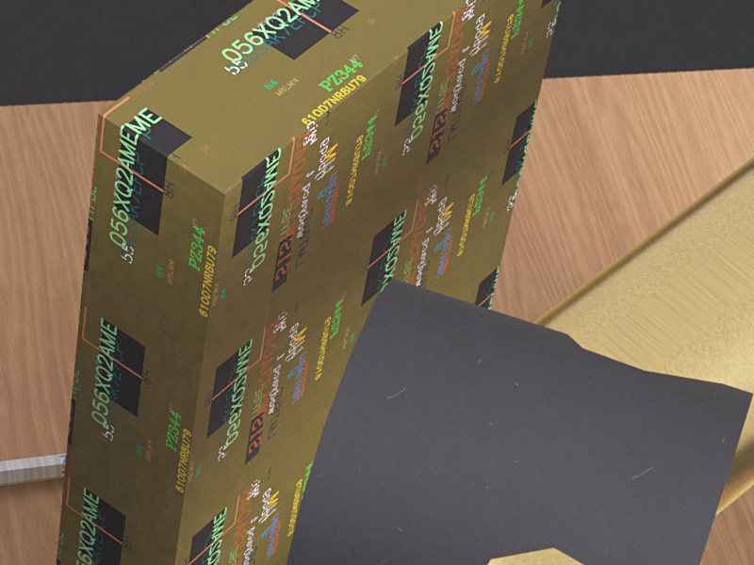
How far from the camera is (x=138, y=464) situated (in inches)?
43.01

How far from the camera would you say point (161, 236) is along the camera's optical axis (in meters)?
1.014

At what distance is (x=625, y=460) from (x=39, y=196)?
23.92 inches

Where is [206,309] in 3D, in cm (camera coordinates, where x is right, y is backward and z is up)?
(-5.6, -101.9, -0.9)

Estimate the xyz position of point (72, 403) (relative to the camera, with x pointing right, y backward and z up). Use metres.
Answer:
(-0.108, -1.098, -0.043)

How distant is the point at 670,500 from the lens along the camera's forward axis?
30.88 inches

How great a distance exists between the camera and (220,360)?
3.438ft

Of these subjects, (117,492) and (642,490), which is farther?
(117,492)

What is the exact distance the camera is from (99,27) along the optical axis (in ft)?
7.946

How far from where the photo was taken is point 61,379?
1279mm

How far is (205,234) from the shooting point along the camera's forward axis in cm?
99.9

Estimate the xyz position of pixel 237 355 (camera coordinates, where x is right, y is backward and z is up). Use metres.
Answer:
(-0.047, -1.059, -0.025)

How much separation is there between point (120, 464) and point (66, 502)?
0.044 meters

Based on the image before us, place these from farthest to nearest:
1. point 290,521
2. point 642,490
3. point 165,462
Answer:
point 290,521 → point 165,462 → point 642,490

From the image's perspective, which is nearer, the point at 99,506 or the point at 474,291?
the point at 99,506

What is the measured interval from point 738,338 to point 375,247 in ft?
0.986

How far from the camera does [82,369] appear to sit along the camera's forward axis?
1.082m

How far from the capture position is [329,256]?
1080 mm

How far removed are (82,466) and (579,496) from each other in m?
0.366

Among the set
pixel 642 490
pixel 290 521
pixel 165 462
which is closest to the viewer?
pixel 642 490

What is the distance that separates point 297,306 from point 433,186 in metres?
0.080

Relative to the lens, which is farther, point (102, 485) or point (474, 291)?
point (474, 291)

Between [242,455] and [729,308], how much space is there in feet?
1.048
